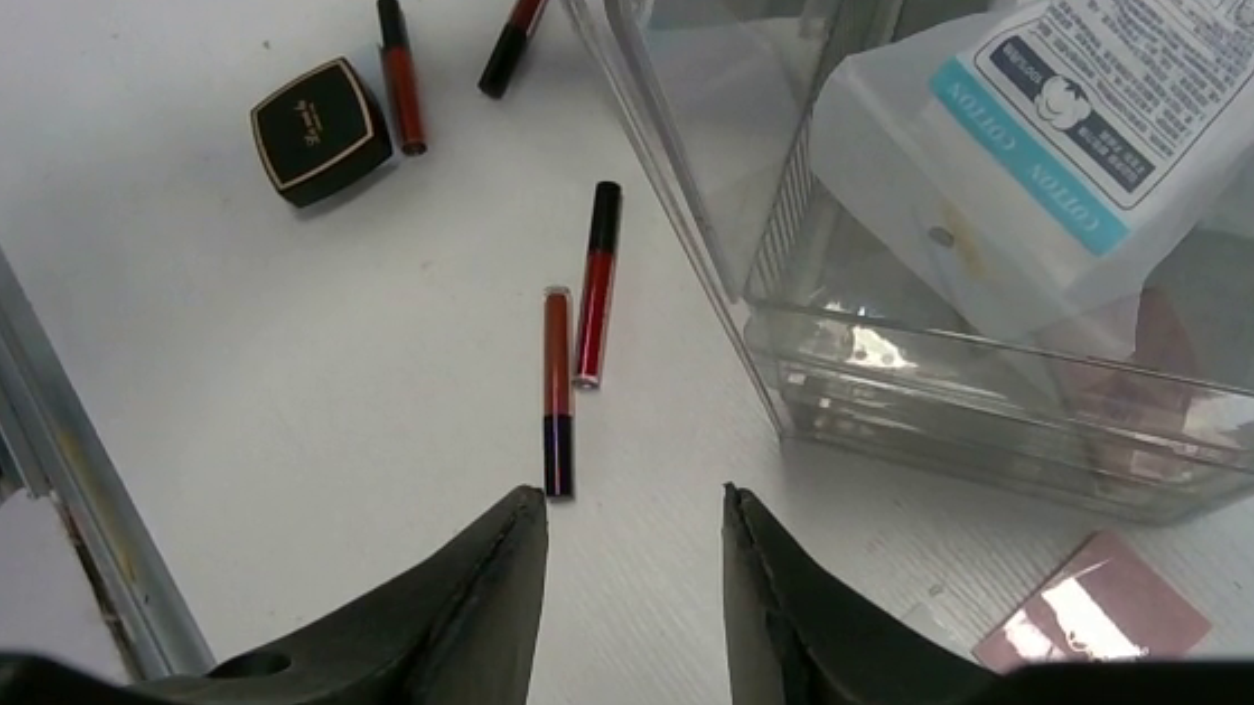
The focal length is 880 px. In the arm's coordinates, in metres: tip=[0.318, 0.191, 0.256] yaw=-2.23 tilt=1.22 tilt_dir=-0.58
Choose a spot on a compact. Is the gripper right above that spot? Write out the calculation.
Compact: at (323, 139)
Going straight down, the gripper lands at: (775, 624)
Error right in the picture ≈ -0.227 m
Error up in the picture ≈ 0.248 m
Picture right, in the arm's axes = (cos(yaw), sin(yaw)) = (cos(-2.23), sin(-2.23)) = (-0.612, -0.790)
Picture up, in the arm's axes = (-sin(yaw), cos(yaw)) = (0.790, -0.612)
Move = error right × picture right + error up × picture up = -0.227 × (-0.612, -0.790) + 0.248 × (0.790, -0.612) = (0.335, 0.028) m
Target = tip + move = (0.318, 0.191) + (0.335, 0.028) = (0.653, 0.219) m
Distance to move = √(0.335² + 0.028²) = 0.336 m
Lined up (within 0.02 m)? 0.336 ≥ 0.02, so no
